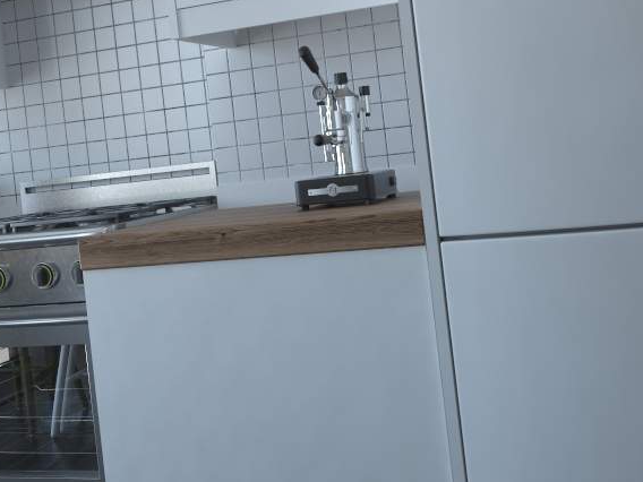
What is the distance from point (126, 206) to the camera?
9.59ft

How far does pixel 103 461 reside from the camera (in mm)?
2259

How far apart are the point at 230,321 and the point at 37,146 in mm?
1365

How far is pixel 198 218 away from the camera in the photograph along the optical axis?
2.46 metres

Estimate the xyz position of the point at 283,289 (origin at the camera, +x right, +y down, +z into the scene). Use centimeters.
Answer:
(-8, 10, 208)

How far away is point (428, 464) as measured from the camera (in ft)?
6.67

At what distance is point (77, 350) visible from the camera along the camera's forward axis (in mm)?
2462

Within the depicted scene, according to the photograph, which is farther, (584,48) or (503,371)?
(503,371)

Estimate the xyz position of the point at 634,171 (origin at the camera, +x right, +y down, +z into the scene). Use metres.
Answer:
(0.56, -0.13, 1.82)

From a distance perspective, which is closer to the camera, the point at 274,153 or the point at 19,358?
the point at 19,358

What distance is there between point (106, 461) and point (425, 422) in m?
0.73

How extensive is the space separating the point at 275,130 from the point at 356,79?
27 cm

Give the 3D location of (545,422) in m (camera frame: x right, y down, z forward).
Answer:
(0.41, 0.33, 1.93)

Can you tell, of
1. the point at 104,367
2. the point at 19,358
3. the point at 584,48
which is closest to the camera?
the point at 584,48

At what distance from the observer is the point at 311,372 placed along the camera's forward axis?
82.1 inches

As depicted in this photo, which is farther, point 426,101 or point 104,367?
point 104,367

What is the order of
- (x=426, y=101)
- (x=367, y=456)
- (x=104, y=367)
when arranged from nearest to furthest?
(x=426, y=101)
(x=367, y=456)
(x=104, y=367)

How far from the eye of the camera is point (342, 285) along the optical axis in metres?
2.04

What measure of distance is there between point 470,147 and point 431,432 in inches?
22.3

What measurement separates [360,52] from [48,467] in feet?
4.42

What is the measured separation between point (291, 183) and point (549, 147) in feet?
3.43

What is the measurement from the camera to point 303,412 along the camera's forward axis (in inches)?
82.7

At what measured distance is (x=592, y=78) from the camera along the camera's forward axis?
1822 mm
